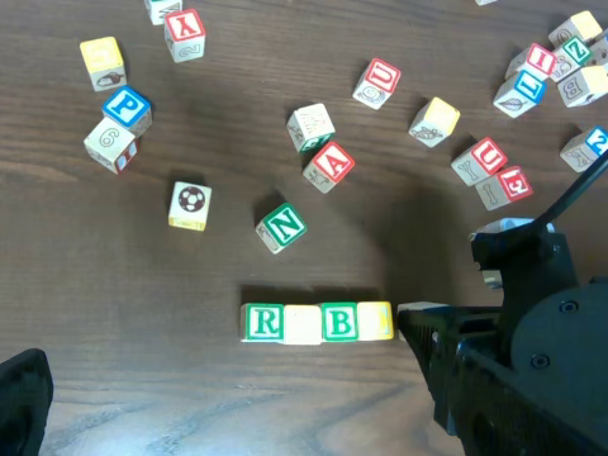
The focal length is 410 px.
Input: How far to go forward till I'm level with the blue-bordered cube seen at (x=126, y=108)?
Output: The approach depth from the fingertips to the blue-bordered cube seen at (x=126, y=108) is about 27.7cm.
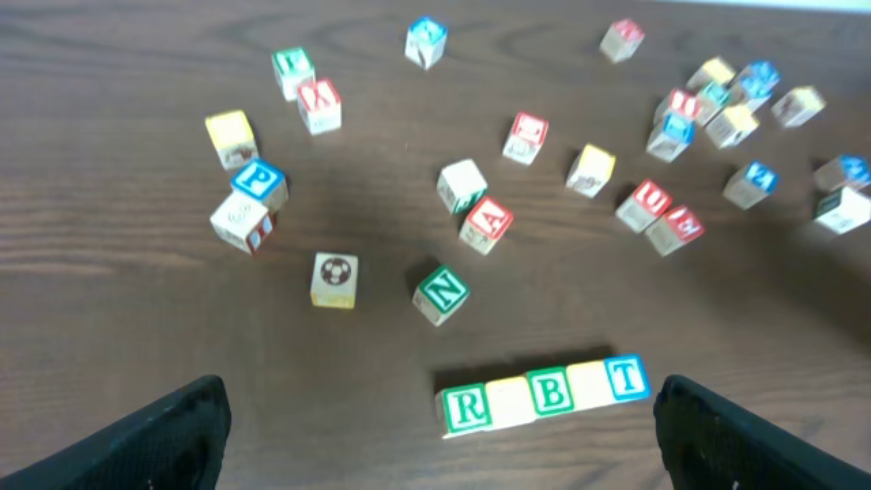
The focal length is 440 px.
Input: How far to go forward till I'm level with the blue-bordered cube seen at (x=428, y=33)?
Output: The approach depth from the fingertips to the blue-bordered cube seen at (x=428, y=33) is about 41.4cm.
